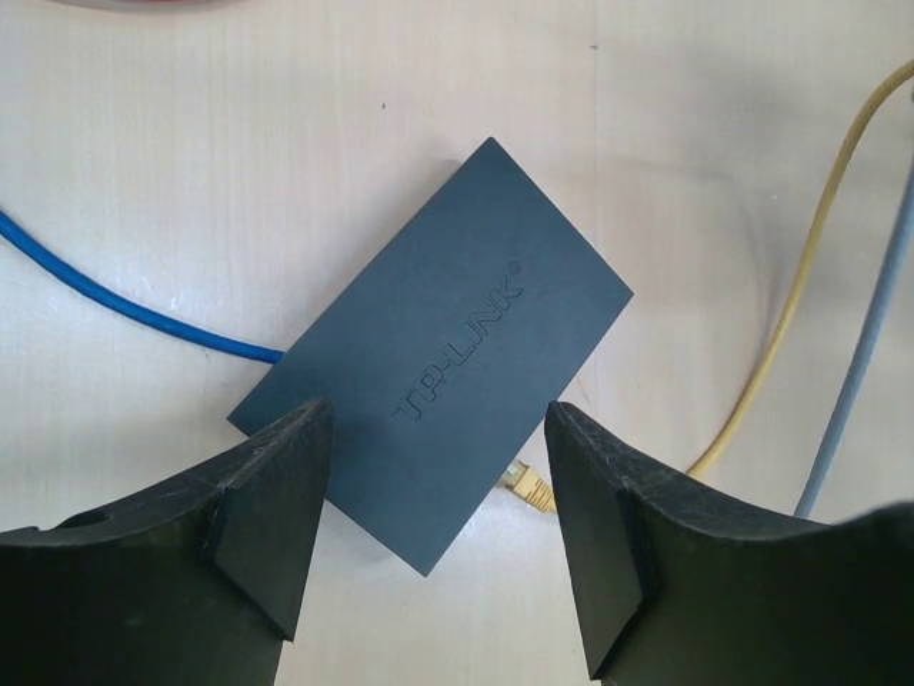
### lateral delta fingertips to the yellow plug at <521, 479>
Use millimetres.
33 mm right

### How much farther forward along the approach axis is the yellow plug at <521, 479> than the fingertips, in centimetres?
approximately 2.9 cm

